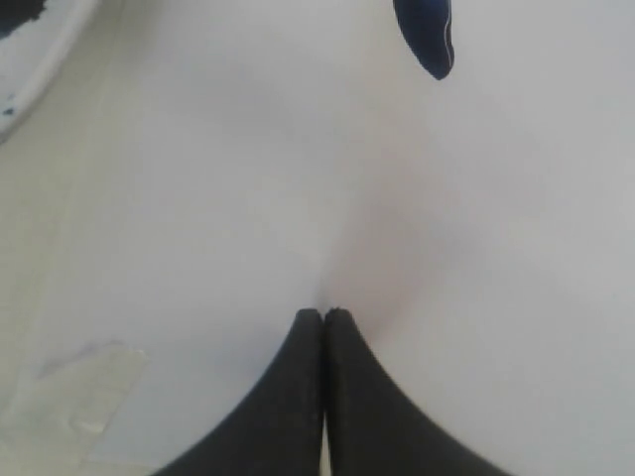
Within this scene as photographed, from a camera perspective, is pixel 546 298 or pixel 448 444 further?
pixel 546 298

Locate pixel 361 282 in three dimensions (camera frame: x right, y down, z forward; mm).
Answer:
(12, 18, 134)

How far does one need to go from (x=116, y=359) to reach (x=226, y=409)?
0.029 m

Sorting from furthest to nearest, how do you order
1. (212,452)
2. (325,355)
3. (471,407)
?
1. (471,407)
2. (325,355)
3. (212,452)

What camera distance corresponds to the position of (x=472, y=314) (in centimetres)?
14.1

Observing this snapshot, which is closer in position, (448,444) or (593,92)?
(448,444)

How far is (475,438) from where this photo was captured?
5.44 inches

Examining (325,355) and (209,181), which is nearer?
(325,355)

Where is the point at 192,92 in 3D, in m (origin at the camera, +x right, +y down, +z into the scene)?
(-0.032, -0.032, 0.127)

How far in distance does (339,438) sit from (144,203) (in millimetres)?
79

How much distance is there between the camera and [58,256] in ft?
0.385

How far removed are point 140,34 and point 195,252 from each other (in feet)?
0.188

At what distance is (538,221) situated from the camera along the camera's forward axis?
0.149 metres

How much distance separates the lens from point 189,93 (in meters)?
0.127

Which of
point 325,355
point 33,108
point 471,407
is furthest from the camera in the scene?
point 471,407

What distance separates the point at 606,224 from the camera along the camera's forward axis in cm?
15.4

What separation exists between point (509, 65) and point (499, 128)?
0.065ft

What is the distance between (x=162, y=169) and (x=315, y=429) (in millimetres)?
79

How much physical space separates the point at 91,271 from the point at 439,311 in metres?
0.092

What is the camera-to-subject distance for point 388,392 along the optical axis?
0.264 ft

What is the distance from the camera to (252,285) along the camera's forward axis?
127 mm

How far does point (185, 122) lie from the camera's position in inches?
4.97

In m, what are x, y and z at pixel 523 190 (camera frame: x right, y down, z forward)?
(0.062, -0.008, 0.148)
